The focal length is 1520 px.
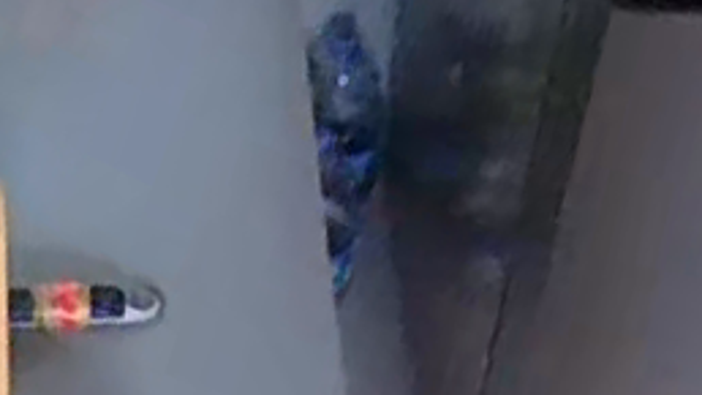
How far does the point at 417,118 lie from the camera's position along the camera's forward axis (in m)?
1.474

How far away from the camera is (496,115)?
1.429 metres

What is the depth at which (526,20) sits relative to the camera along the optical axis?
1.295 m

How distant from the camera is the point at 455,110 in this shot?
1.450 meters

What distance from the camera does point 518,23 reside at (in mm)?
1309
